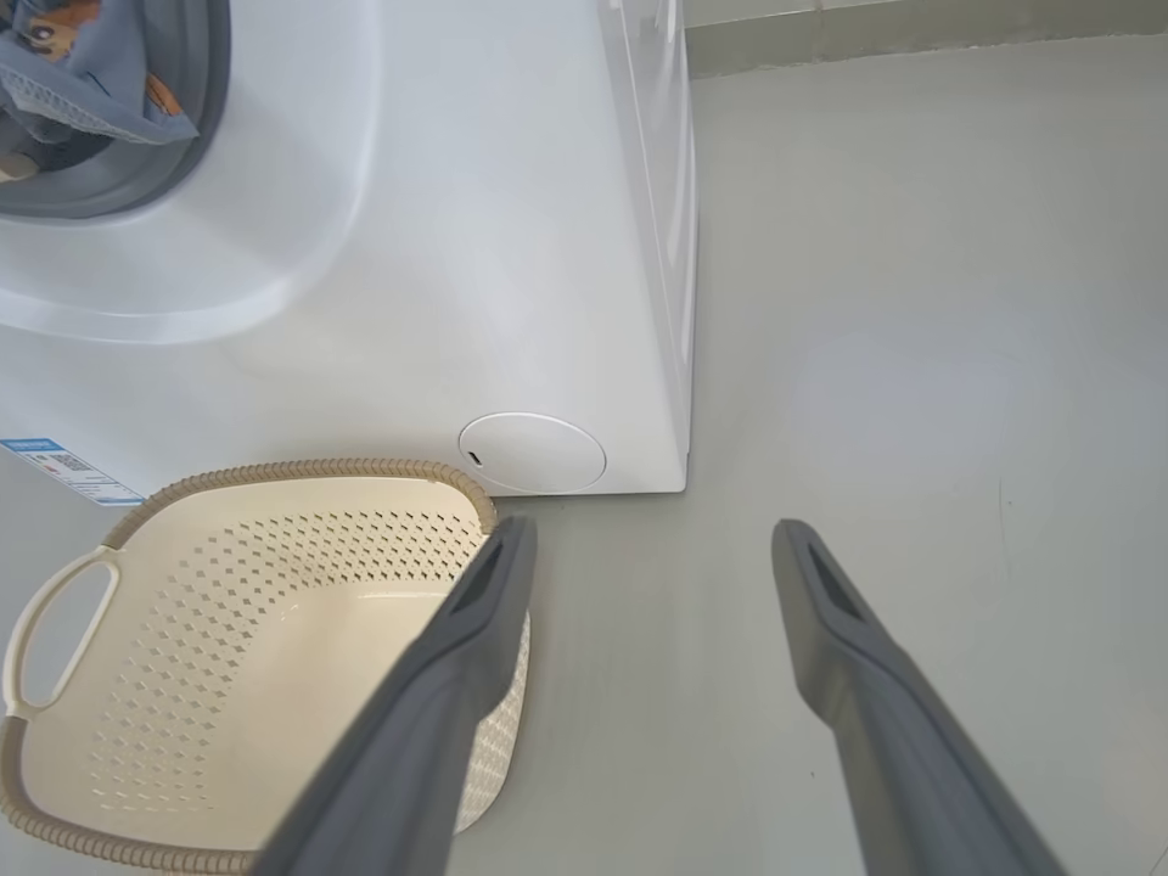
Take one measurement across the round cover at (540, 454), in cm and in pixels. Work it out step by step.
True size ≈ 10.1 cm
Opposite edges: (461, 454), (605, 454)
Size in pixels = 605 − 461 = 144 px
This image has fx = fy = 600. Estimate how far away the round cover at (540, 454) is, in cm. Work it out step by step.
Distance from the camera = focal length × true size ÷ size in pixels = 600 × 10.1 ÷ 144 = 42.1 cm
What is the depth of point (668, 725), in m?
0.36
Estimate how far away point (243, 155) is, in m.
0.26
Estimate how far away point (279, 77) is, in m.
0.23
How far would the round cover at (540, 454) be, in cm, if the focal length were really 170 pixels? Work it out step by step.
Distance from the camera = focal length × true size ÷ size in pixels = 170 × 10.1 ÷ 144 = 11.9 cm
